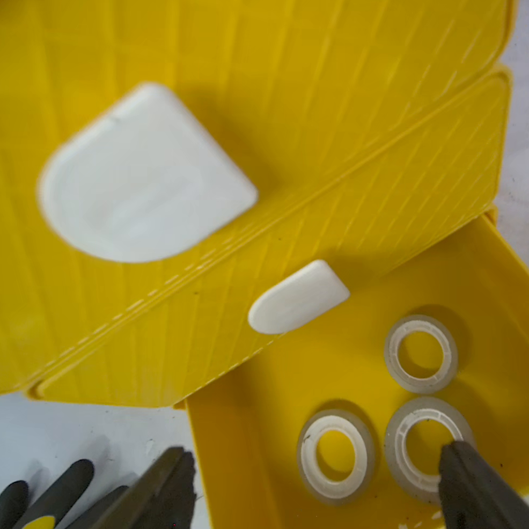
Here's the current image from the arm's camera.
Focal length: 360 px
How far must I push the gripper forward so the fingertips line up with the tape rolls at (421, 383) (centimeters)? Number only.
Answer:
9.3
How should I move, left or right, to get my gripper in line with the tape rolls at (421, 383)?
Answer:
right
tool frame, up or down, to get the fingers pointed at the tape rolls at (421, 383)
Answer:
down
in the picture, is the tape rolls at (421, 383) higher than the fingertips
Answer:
yes
